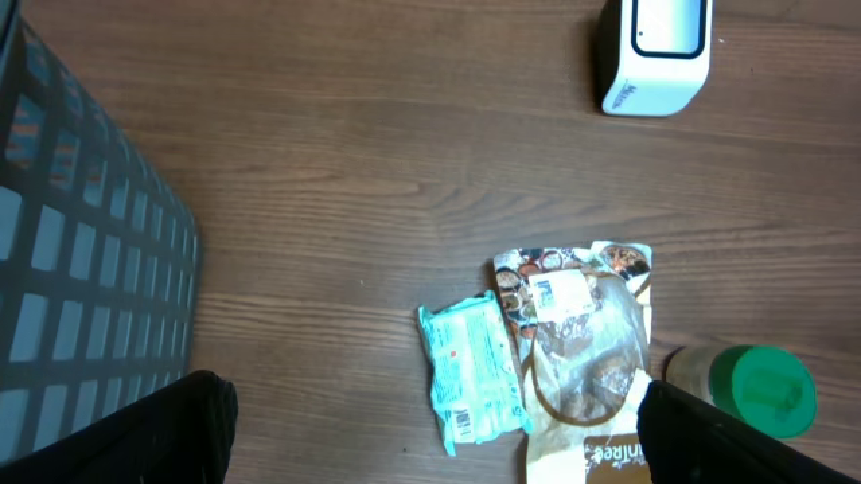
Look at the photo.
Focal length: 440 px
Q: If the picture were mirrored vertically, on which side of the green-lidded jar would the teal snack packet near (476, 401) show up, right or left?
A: left
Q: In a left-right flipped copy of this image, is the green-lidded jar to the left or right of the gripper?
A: left
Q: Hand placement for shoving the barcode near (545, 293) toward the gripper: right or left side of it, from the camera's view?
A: right
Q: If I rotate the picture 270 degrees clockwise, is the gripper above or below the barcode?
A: below
